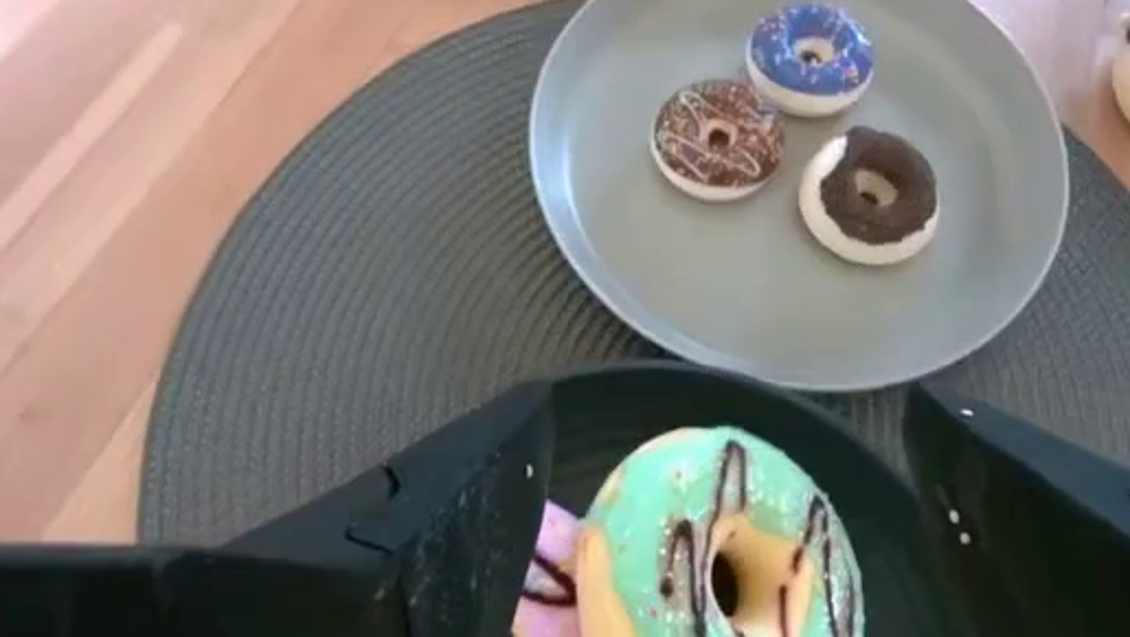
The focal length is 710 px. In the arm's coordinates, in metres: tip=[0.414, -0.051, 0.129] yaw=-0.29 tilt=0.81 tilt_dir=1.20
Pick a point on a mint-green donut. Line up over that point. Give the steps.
Mint-green donut: at (720, 554)
Going straight down, the gripper lands at: (665, 501)
Gap right in the picture ~ 0.016 m
Gap up in the picture ~ -0.011 m
Picture right, in the arm's axes = (cos(yaw), sin(yaw)) = (cos(-0.29), sin(-0.29)) = (0.958, -0.286)
Picture up, in the arm's axes = (-sin(yaw), cos(yaw)) = (0.286, 0.958)
Move = gap right * picture right + gap up * picture up = 0.016 * (0.958, -0.286) + (-0.011) * (0.286, 0.958) = (0.012, -0.015) m
Target = tip + move = (0.414, -0.051) + (0.012, -0.015) = (0.426, -0.066) m
Distance to move = sqrt(0.012**2 + (-0.015)**2) = 0.019 m
Lined up already (within 0.02 m)? 0.019 < 0.02, so yes
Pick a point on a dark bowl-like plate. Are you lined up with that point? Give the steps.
Dark bowl-like plate: at (661, 400)
Going straight down, the gripper lands at: (665, 501)
Gap right in the picture ~ 0.004 m
Gap up in the picture ~ 0.039 m
Picture right, in the arm's axes = (cos(yaw), sin(yaw)) = (cos(-0.29), sin(-0.29)) = (0.958, -0.286)
Picture up, in the arm's axes = (-sin(yaw), cos(yaw)) = (0.286, 0.958)
Move = gap right * picture right + gap up * picture up = 0.004 * (0.958, -0.286) + 0.039 * (0.286, 0.958) = (0.015, 0.036) m
Target = tip + move = (0.414, -0.051) + (0.015, 0.036) = (0.429, -0.015) m
Distance to move = sqrt(0.015**2 + 0.036**2) = 0.039 m
Lined up (within 0.02 m)? 0.039 >= 0.02, so no
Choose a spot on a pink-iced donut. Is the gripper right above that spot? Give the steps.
Pink-iced donut: at (554, 559)
Going straight down, the gripper lands at: (665, 501)
Gap right in the picture ~ -0.027 m
Gap up in the picture ~ -0.011 m
Picture right, in the arm's axes = (cos(yaw), sin(yaw)) = (cos(-0.29), sin(-0.29)) = (0.958, -0.286)
Picture up, in the arm's axes = (-sin(yaw), cos(yaw)) = (0.286, 0.958)
Move = gap right * picture right + gap up * picture up = -0.027 * (0.958, -0.286) + (-0.011) * (0.286, 0.958) = (-0.029, -0.003) m
Target = tip + move = (0.414, -0.051) + (-0.029, -0.003) = (0.385, -0.054) m
Distance to move = sqrt((-0.029)**2 + (-0.003)**2) = 0.029 m
Lined up (within 0.02 m)? 0.029 >= 0.02, so no
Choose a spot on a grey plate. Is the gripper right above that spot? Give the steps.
Grey plate: at (968, 264)
Going straight down, the gripper lands at: (665, 501)
Gap right in the picture ~ 0.118 m
Gap up in the picture ~ 0.094 m
Picture right, in the arm's axes = (cos(yaw), sin(yaw)) = (cos(-0.29), sin(-0.29)) = (0.958, -0.286)
Picture up, in the arm's axes = (-sin(yaw), cos(yaw)) = (0.286, 0.958)
Move = gap right * picture right + gap up * picture up = 0.118 * (0.958, -0.286) + 0.094 * (0.286, 0.958) = (0.140, 0.056) m
Target = tip + move = (0.414, -0.051) + (0.140, 0.056) = (0.554, 0.005) m
Distance to move = sqrt(0.140**2 + 0.056**2) = 0.151 m
Lined up (within 0.02 m)? 0.151 >= 0.02, so no
